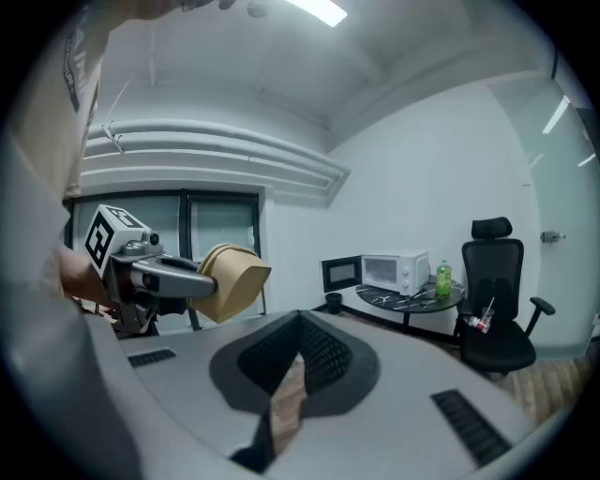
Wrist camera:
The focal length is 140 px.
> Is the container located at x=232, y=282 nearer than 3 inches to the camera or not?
No
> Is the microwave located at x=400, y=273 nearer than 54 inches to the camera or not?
Yes
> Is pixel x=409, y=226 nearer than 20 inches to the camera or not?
No
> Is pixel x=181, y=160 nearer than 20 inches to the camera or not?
No
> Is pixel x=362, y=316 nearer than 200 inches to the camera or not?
Yes
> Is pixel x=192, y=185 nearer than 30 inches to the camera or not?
No
